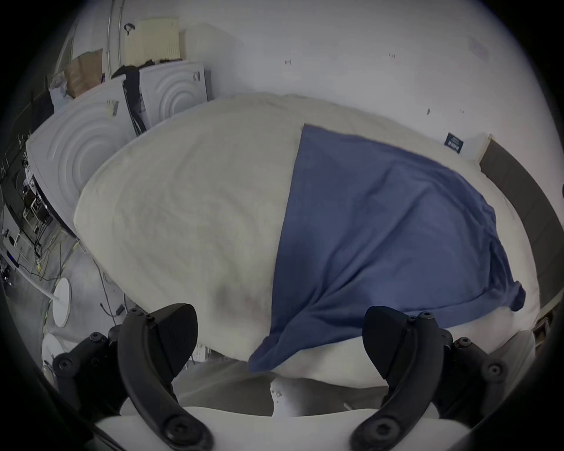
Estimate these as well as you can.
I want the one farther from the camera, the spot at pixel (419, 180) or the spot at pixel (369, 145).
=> spot at pixel (369, 145)
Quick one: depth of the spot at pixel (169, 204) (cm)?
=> 21.5
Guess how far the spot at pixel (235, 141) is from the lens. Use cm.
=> 34.2
